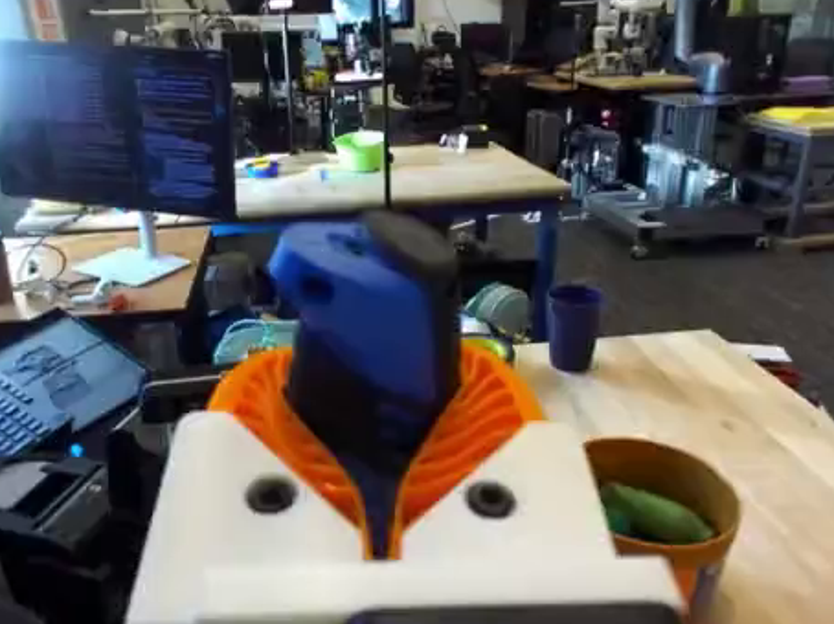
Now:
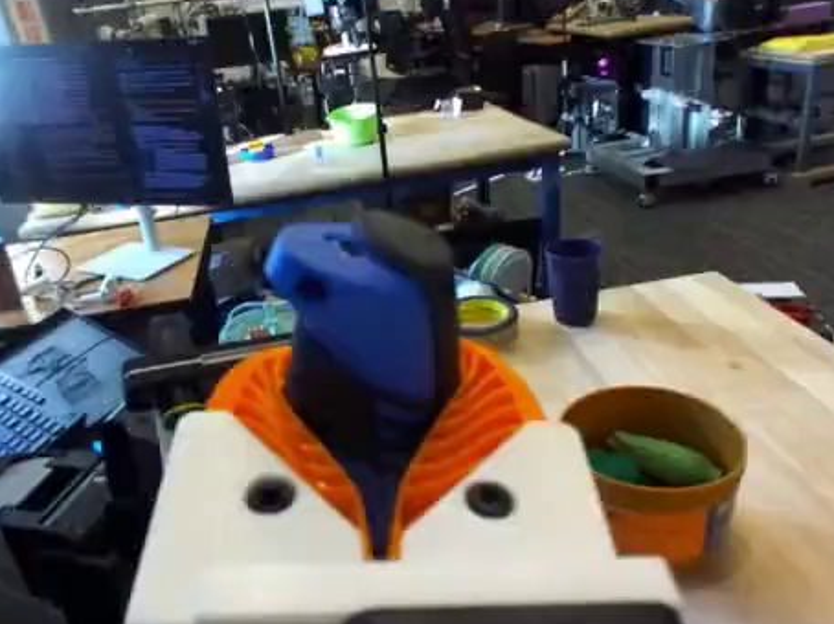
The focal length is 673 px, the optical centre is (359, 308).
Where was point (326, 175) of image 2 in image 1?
[329, 198]
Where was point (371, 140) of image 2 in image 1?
[376, 168]
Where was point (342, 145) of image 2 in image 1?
[347, 170]
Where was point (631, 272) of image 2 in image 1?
[620, 323]
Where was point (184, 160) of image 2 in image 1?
[192, 170]
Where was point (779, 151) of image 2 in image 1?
[772, 216]
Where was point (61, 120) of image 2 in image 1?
[72, 120]
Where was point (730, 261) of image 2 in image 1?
[718, 320]
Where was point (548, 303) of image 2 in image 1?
[544, 347]
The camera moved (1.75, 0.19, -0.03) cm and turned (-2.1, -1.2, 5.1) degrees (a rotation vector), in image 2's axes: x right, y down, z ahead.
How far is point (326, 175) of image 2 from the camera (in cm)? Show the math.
Same point in image 1: (329, 198)
Lens distortion: small
Without the rotation = (329, 198) rotated by (2.1, 1.2, -5.1) degrees = (332, 175)
Parallax in x = 332 - 326 = 6 px, too small to triangulate
Depth ≈ 208.5 cm
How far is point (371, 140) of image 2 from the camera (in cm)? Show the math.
Same point in image 1: (376, 168)
Lens distortion: small
Without the rotation = (376, 168) rotated by (2.1, 1.2, -5.1) degrees = (377, 140)
Parallax in x = 377 - 371 = 6 px, too small to triangulate
Depth ≈ 235.4 cm
